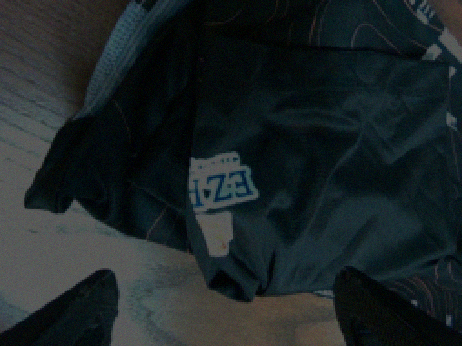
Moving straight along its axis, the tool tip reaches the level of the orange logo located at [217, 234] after 37mm.
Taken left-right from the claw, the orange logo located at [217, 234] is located 3mm left.
